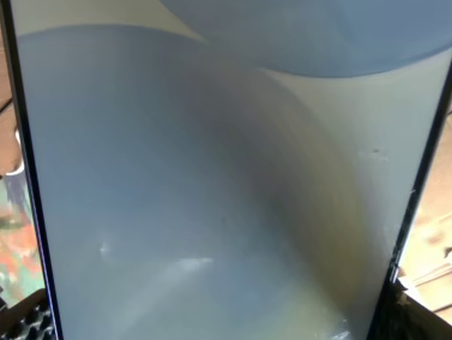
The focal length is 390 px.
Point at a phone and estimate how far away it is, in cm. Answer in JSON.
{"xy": [235, 79], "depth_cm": 6.6}
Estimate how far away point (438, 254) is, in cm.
84.8
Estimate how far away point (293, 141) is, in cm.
7.0
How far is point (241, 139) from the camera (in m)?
0.07
